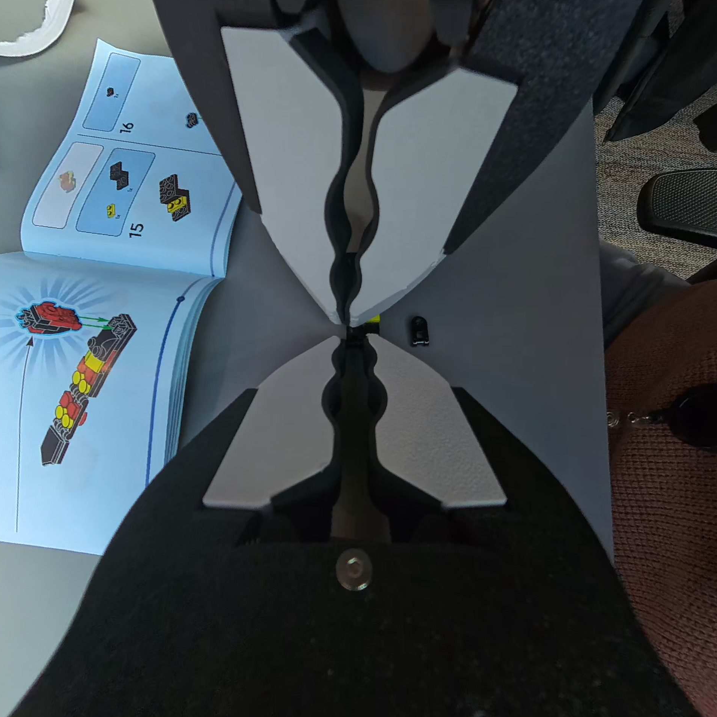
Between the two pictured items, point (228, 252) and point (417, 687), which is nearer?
point (417, 687)

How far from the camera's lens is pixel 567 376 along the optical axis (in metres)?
0.15

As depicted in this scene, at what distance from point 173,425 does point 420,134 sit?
133mm

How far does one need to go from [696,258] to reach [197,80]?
144.3 cm

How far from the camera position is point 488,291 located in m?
0.15

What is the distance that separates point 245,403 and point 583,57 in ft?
0.35

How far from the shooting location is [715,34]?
48.3 centimetres

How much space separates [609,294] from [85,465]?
402 millimetres

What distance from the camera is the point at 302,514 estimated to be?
0.07 m

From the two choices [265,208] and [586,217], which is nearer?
[265,208]

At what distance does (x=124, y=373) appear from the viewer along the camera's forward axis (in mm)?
120

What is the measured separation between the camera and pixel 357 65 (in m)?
0.09

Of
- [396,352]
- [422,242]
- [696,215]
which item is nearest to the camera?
[422,242]

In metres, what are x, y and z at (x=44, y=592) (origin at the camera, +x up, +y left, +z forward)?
(-0.095, 0.127, 0.122)

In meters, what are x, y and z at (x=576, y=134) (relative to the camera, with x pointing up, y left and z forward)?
(0.128, -0.125, 0.175)

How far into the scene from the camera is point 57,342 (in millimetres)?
122

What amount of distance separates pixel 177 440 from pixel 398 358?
10.1 cm

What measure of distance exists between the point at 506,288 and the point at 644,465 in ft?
0.41

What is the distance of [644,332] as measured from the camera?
0.22m

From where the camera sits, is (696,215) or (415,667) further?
(696,215)

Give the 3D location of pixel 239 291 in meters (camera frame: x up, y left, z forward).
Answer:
(0.034, 0.059, 0.152)

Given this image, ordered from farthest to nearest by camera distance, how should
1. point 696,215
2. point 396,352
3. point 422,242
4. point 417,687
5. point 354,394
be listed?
point 696,215, point 354,394, point 396,352, point 422,242, point 417,687

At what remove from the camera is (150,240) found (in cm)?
15.1
